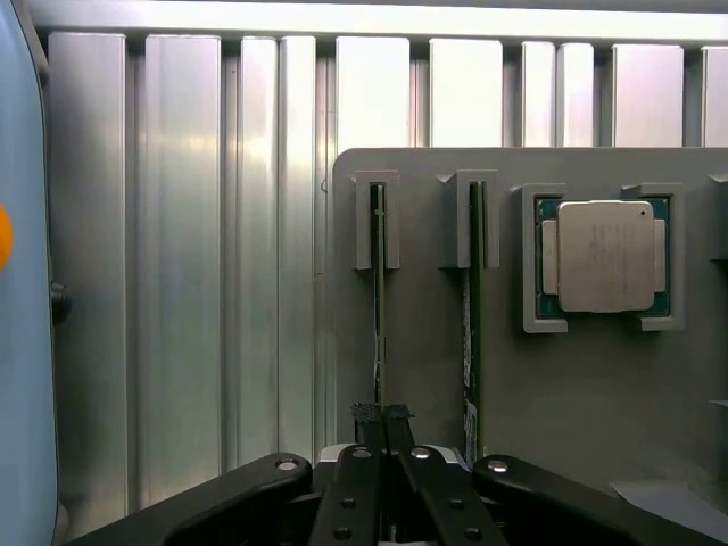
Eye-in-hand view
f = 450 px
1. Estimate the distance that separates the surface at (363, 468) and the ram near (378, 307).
Approximately 0.074 m
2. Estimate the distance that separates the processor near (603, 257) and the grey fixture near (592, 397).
Approximately 0.059 m
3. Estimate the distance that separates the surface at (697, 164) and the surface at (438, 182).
Approximately 0.111 m
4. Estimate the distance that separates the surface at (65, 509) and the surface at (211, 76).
Approximately 0.188 m
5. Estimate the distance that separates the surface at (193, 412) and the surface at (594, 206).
Approximately 0.183 m
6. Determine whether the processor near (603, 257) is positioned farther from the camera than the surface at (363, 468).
Yep
